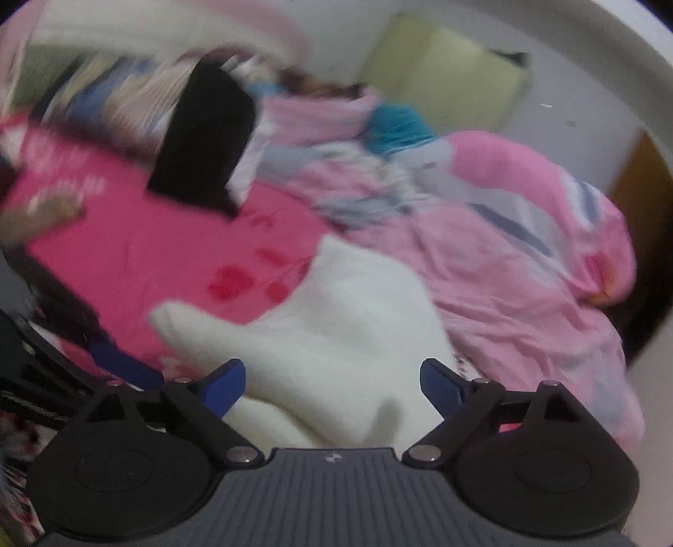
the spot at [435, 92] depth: 174.8 centimeters.
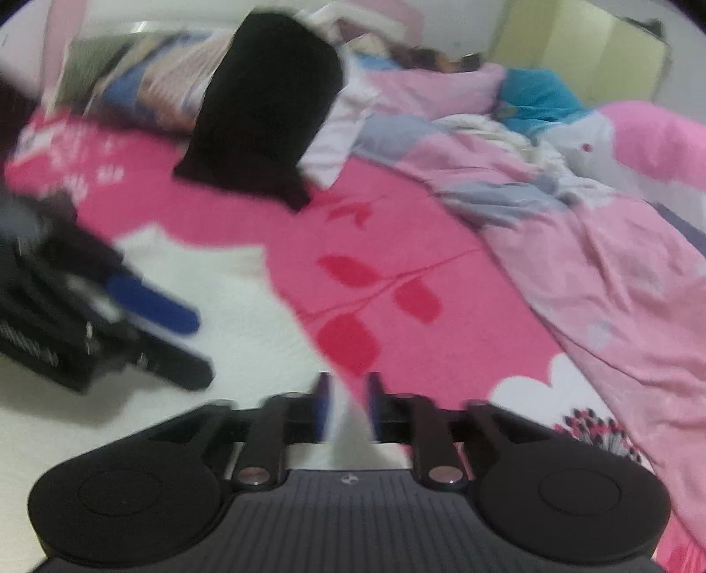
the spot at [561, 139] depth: 54.5 centimeters.
